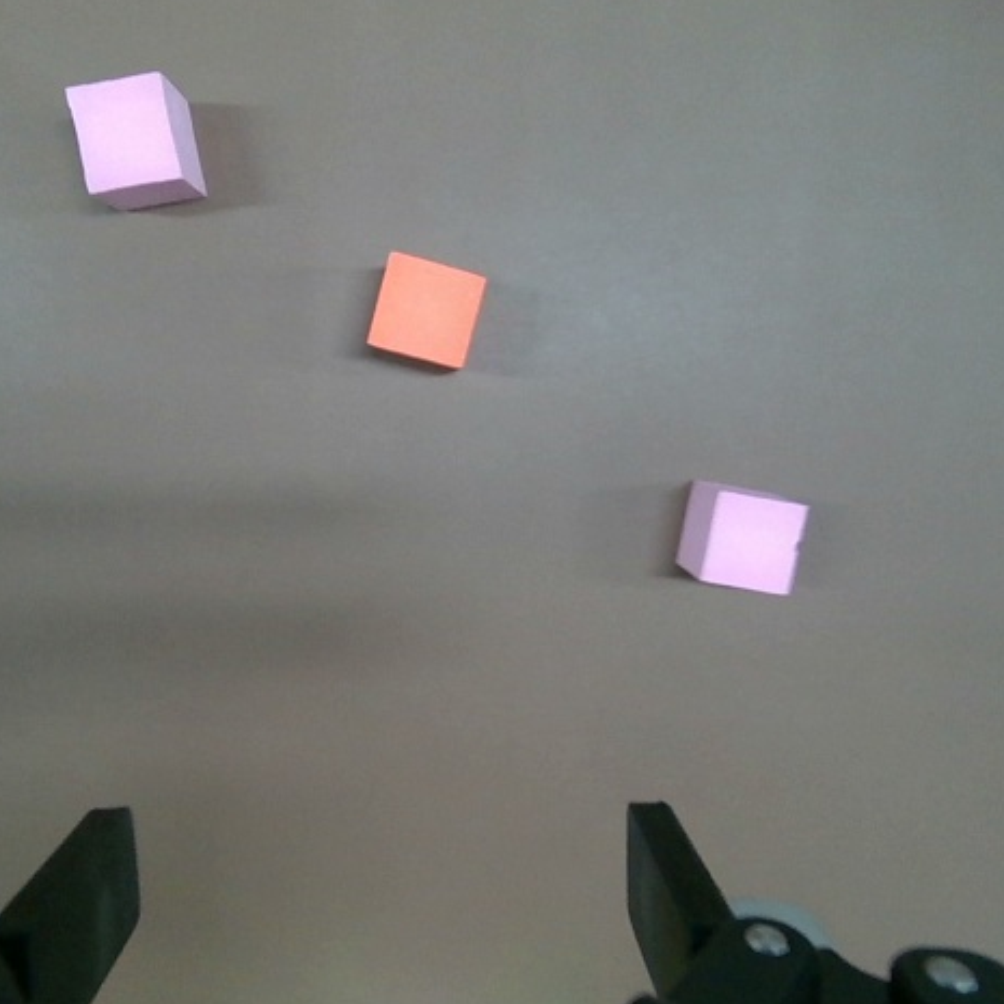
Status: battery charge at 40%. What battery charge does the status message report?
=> The reported battery charge is 40%.
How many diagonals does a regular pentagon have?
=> A regular pentagon has five diagonals.
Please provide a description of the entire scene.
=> Two pink blocks and one orange block rest on a plain grey surface, arranged roughly along a diagonal from the upper left towards the lower right. The dark fingers of a gripper are visible at the bottom of the view, and soft shadows fall on the surface.
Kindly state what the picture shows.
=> The picture shows three coloured blocks on a plain grey surface, viewed from above with a dark gripper at the lower edge.
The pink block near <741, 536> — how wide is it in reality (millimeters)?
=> 78 mm
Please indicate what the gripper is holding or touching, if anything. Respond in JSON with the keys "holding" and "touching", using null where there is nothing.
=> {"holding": null, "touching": null}
